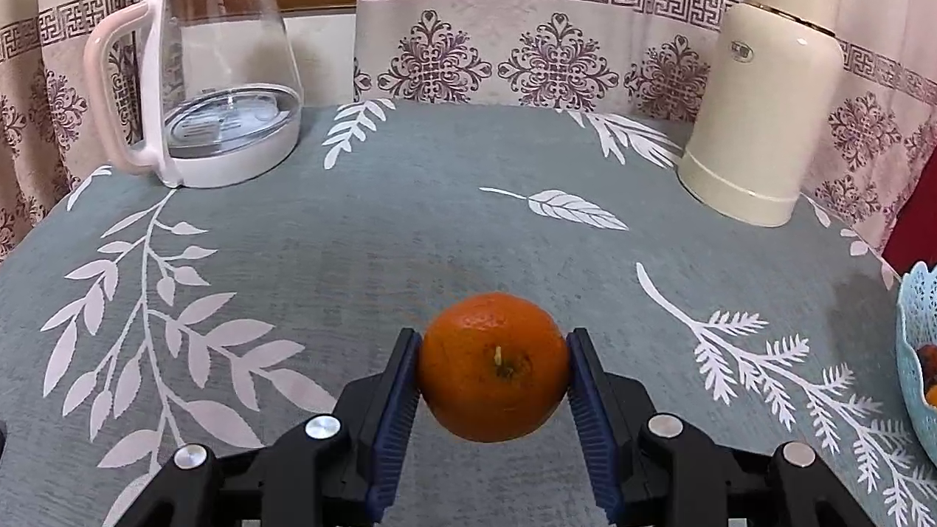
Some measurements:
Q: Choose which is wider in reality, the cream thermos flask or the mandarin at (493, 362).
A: cream thermos flask
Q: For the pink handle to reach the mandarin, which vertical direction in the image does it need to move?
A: down
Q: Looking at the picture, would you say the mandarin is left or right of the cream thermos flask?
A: left
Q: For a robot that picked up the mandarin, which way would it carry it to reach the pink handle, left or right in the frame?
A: left
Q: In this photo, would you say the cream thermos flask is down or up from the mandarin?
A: up
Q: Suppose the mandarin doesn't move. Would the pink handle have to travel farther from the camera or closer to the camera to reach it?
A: closer
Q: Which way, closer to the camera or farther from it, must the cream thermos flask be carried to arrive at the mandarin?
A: closer
